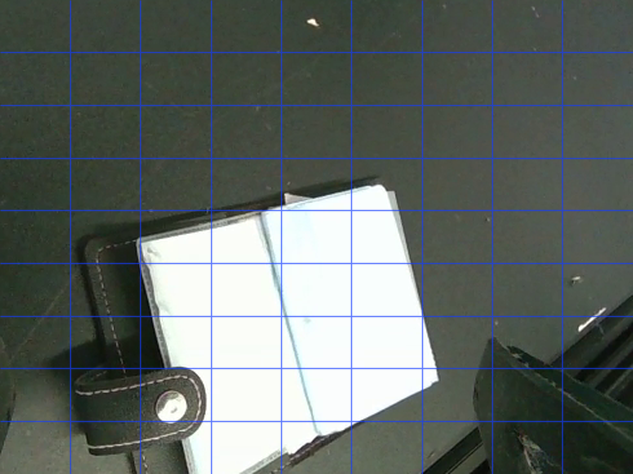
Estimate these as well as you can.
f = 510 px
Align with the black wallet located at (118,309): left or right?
Left

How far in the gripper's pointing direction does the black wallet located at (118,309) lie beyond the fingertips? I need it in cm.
About 6.8 cm

